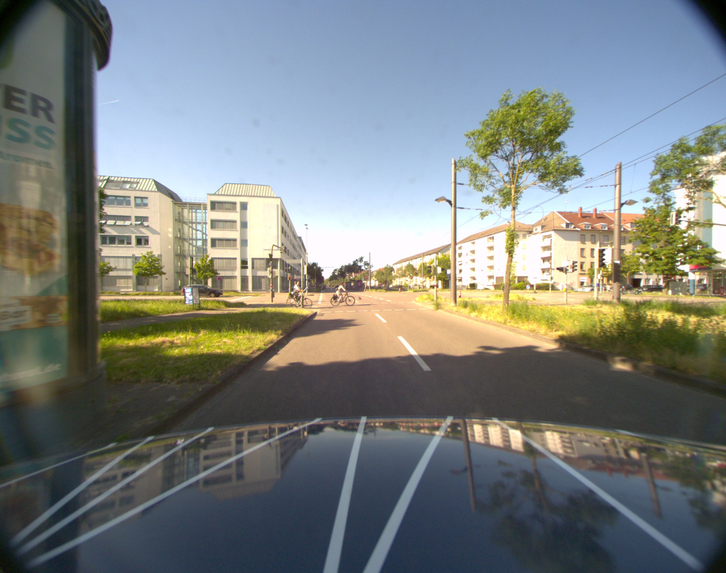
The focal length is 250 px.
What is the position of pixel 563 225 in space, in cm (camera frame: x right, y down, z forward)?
(4603, -1467, 5901)

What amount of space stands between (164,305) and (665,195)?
25.2m

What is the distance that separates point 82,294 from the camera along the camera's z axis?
2.57 metres

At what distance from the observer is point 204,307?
14332 millimetres

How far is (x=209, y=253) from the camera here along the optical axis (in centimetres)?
4795

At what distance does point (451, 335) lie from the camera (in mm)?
7945

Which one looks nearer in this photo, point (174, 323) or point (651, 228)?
point (174, 323)

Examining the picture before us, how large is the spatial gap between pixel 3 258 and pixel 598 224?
8476cm

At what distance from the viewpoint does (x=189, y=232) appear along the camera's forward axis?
168ft

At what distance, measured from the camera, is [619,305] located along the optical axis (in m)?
13.2

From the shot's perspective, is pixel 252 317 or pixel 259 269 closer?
pixel 252 317

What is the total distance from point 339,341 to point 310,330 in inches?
100

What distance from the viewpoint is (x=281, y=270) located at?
5039 centimetres

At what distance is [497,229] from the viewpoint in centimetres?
6925

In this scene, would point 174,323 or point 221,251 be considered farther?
point 221,251

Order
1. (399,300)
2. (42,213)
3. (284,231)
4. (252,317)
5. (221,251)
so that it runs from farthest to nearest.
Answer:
(284,231) → (221,251) → (399,300) → (252,317) → (42,213)

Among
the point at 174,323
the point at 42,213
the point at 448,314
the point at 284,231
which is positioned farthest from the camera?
the point at 284,231

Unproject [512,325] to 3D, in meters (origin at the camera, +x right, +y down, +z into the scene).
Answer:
(4.75, 1.15, 8.15)

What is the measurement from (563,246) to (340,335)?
6900cm

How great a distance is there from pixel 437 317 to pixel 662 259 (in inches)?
1190

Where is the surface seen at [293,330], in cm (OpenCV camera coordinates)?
(-249, 142, 890)

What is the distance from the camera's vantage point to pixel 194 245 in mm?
51864

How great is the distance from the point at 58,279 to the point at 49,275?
63mm
